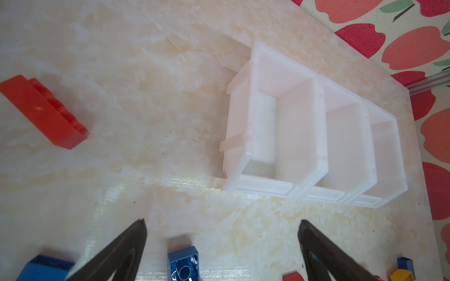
[request] If this camera image were flipped horizontally twice, which side of the red lego at pixel x=36, y=95 would the blue lego at pixel x=183, y=259 be on: left or right?
[reply] right
[request] If this photo were flipped upside down, would the blue lego at pixel x=183, y=259 appear above the red lego at pixel x=36, y=95?
[reply] yes
[request] If a robot used the blue lego at pixel x=183, y=259's position as its estimate of where the red lego at pixel x=36, y=95 is, which way would that estimate be off in the image, left or right?
[reply] right
